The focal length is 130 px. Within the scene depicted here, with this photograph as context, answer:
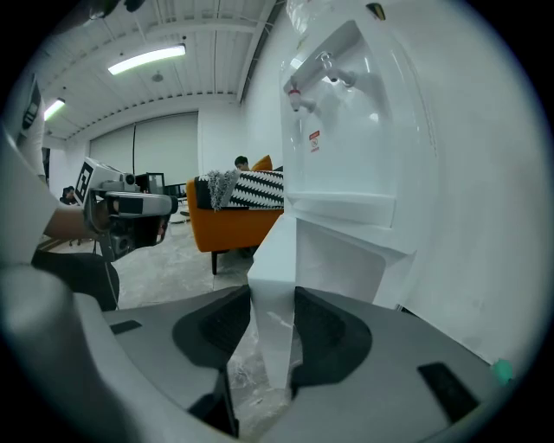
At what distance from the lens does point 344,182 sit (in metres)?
0.20

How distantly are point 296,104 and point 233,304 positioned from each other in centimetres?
33.5

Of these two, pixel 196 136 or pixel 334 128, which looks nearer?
pixel 334 128

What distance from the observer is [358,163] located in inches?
6.59

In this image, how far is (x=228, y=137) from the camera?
2565 mm

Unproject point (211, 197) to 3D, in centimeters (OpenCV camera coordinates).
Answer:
(-29.6, -12.1, 57.7)

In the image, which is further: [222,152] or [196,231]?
[222,152]

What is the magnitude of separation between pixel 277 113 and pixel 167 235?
1.95 meters

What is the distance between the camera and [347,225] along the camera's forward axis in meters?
0.17

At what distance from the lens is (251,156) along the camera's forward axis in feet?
6.99

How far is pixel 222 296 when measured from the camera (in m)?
0.07

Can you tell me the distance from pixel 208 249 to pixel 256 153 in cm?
165.1

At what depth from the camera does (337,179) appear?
213 millimetres

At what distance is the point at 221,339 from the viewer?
2.28 inches

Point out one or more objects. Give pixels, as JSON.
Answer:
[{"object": "water dispenser", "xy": [346, 131]}]

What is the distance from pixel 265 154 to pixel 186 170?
2289mm

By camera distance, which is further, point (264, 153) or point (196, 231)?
point (264, 153)

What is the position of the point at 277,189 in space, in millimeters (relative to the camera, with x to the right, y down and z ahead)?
(15, -173, 665)
